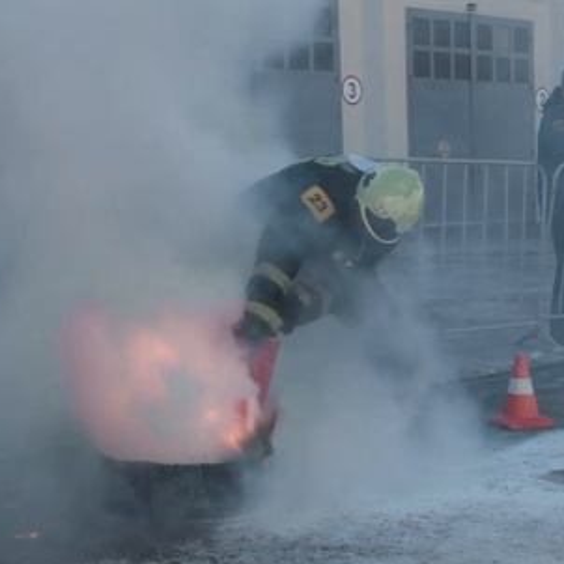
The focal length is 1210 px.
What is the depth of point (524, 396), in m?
5.328
